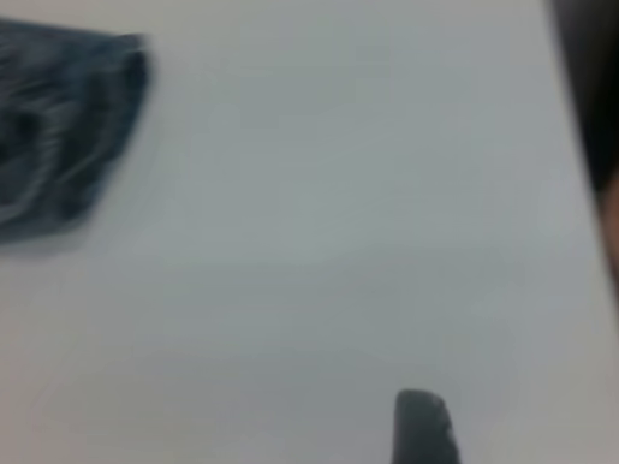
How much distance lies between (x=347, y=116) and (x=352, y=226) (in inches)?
3.91

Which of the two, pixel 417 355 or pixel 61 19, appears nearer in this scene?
pixel 417 355

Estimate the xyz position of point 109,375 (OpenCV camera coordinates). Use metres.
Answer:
(-0.117, 0.085, 0.430)

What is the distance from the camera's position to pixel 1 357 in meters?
0.436

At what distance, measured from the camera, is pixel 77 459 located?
1.318 feet

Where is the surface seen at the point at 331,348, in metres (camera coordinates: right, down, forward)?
(0.013, 0.071, 0.443)

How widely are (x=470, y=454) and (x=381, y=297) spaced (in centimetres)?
10.9

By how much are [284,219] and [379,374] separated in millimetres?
126

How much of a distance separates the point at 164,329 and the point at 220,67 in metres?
0.227

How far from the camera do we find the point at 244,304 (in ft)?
1.504

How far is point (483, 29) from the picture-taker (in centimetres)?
59.7

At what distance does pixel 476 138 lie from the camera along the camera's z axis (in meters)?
0.535

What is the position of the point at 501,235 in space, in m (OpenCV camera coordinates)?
(0.128, 0.002, 0.489)

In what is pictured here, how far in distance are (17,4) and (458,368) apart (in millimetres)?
466

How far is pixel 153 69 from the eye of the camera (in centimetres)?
57.3

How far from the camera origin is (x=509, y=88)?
1.843 feet

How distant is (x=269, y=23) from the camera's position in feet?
1.970

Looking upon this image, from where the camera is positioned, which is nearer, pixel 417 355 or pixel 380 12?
pixel 417 355

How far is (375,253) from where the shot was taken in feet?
1.577

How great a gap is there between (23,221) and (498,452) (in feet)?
1.058
